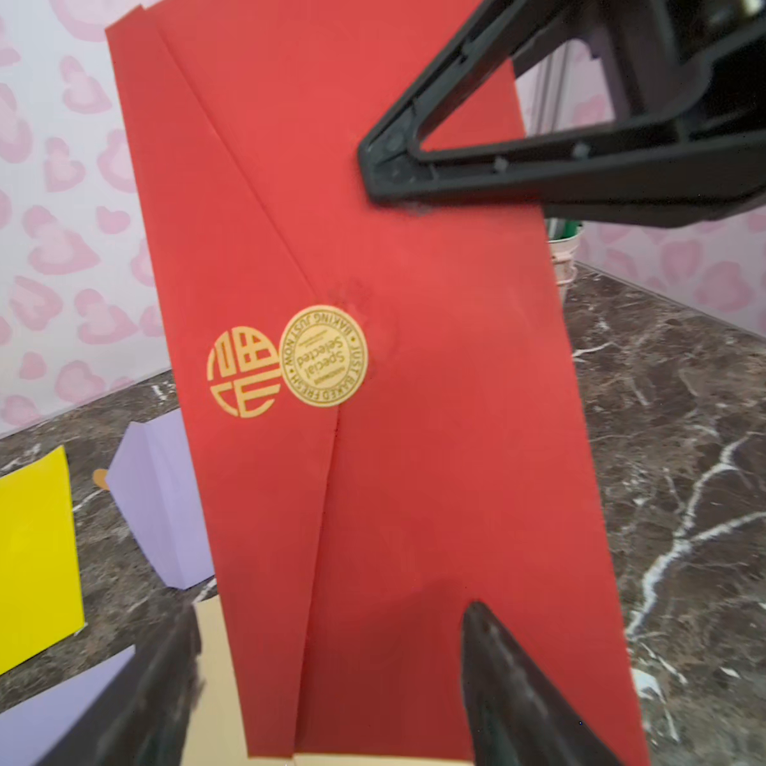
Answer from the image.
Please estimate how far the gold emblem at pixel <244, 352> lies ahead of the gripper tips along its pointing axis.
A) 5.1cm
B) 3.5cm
A)
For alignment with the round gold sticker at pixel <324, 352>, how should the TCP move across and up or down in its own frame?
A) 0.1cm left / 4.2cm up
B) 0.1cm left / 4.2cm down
A)
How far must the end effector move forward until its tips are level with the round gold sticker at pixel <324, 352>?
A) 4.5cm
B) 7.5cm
A)
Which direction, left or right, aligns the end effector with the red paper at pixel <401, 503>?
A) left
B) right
B)
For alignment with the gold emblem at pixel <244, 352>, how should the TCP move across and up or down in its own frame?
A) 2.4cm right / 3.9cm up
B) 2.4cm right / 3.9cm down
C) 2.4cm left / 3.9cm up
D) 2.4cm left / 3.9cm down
C)
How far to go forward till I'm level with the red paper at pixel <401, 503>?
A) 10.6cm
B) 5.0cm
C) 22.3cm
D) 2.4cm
D)
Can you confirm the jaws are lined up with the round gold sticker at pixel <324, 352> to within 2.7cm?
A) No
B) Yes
A)
